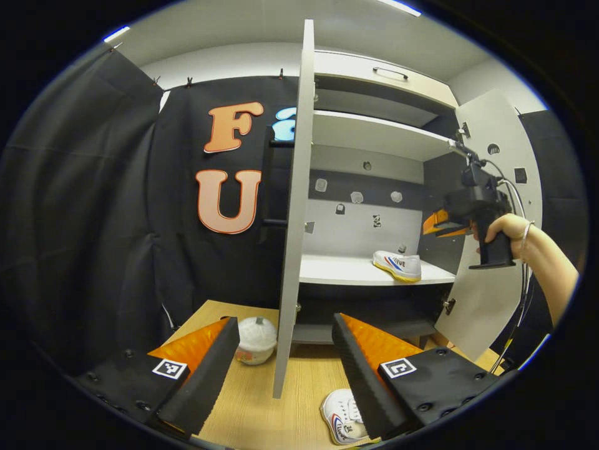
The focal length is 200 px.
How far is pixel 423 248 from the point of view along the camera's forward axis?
655 millimetres

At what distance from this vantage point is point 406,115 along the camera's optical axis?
58.0 cm

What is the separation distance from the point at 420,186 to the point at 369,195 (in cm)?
24.1

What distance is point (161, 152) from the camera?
0.774 meters

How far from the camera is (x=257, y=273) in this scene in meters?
0.833

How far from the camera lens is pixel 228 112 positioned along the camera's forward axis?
2.546 ft

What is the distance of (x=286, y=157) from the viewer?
0.714m

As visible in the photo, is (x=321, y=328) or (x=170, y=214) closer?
(x=321, y=328)

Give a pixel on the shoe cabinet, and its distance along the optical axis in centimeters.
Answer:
(379, 134), 50.2 centimeters

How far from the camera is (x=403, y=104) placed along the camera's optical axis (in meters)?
0.505

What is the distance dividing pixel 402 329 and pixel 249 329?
1.468 feet

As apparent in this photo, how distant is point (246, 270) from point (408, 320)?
2.262 feet

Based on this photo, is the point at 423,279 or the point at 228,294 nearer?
the point at 423,279

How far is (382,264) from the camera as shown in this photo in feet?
1.611

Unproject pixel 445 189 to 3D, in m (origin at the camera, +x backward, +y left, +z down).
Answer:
(-0.537, -0.499, -0.138)

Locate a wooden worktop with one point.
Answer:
(254,406)

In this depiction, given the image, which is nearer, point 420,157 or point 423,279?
point 423,279

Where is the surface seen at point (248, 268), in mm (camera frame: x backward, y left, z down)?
(-831, 223, 216)

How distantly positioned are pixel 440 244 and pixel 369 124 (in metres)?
0.482
